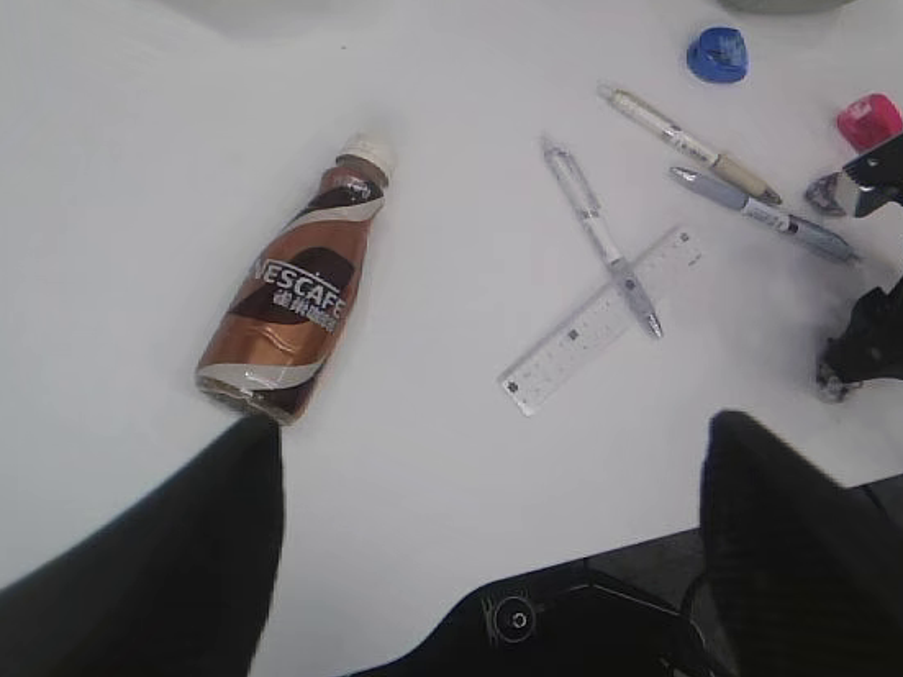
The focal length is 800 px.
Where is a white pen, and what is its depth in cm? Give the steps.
Location: (621, 100)
Edges: (599, 86), (780, 202)
Size in pixels = √((780 − 599)² + (202 − 86)²) = 215 px
Actual size ≈ 14.7 cm
Depth = focal length × actual size / size in pixels = 800 × 14.7 / 215 = 54.7 cm
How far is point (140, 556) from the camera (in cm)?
8.1
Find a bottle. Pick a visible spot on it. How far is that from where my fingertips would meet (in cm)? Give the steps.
Where the fingertips would meet: pixel (495, 470), depth ≈ 12.0 cm
Bottle: pixel (279, 330), depth ≈ 39.6 cm
Forward = object depth − fingertip depth = 39.6 − 12.0 = 27.6 cm
Right of the fingertips ≈ -10.1 cm
Down from the fingertips ≈ 0.4 cm
Distance = √(forward² + right² + down²) = √(27.6² + (-10.1)² + 0.4²) = 29.4 cm
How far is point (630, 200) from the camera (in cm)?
53.4
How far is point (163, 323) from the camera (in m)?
0.44
